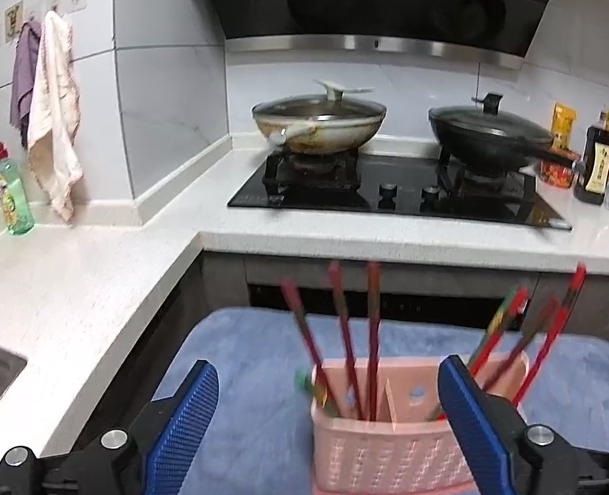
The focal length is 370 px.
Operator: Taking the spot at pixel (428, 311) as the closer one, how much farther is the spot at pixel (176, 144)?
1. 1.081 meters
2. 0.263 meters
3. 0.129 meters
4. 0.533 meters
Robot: 3. 0.129 meters
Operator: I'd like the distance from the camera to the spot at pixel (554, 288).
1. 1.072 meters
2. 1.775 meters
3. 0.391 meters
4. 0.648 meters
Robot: 4. 0.648 meters
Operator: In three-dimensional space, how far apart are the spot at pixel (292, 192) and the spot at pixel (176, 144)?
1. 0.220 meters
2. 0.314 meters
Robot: 2. 0.314 meters
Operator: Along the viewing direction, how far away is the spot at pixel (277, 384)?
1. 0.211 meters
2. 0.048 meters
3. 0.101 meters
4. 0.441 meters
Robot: 4. 0.441 meters
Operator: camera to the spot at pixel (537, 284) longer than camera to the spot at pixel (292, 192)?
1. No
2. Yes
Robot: 1. No
